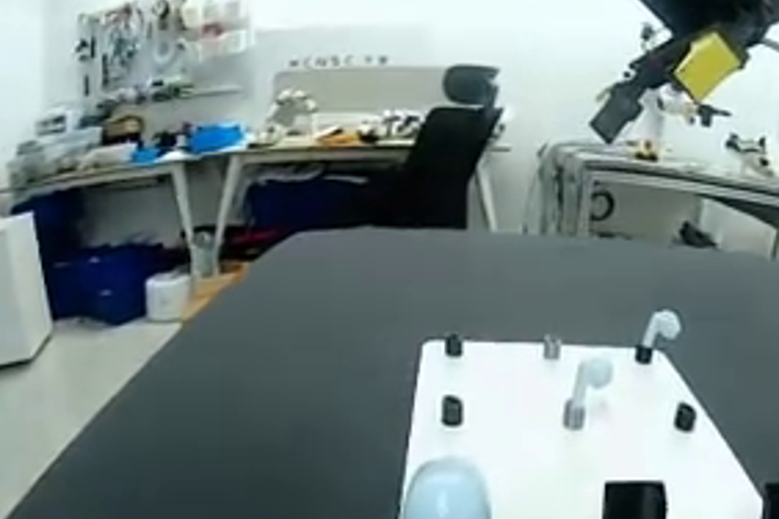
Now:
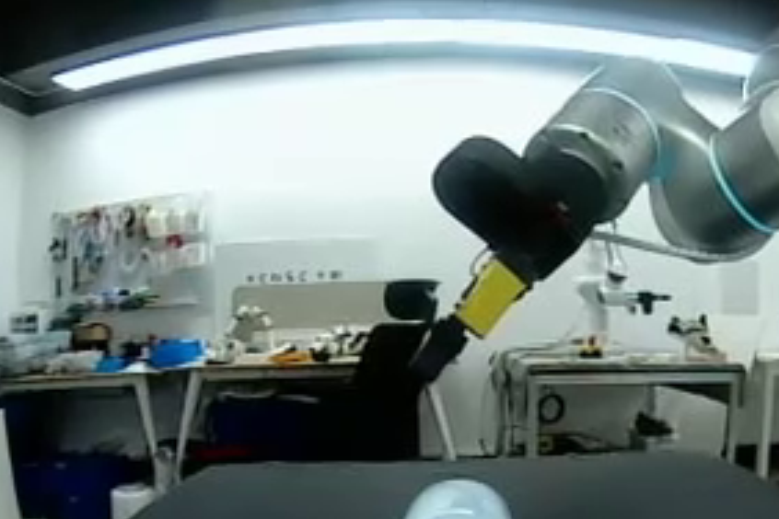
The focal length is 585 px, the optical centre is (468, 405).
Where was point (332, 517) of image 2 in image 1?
[458, 278]
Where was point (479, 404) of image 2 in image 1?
[525, 194]
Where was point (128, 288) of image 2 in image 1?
[162, 79]
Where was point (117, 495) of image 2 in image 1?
[152, 285]
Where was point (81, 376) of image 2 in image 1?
[114, 170]
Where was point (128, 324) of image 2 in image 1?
[162, 115]
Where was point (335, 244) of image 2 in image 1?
[383, 29]
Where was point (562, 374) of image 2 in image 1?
[617, 172]
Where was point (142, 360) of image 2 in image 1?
[178, 147]
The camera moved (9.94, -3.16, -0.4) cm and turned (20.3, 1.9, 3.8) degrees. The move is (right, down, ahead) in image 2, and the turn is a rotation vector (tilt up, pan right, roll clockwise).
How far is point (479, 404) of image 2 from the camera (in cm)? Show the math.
Match in image 1: (525, 194)
Lens distortion: too large to triangulate
Estimated depth ~ 313.4 cm
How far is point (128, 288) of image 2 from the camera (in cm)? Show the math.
Match in image 1: (162, 79)
Lens distortion: too large to triangulate
Estimated depth ~ 295.3 cm
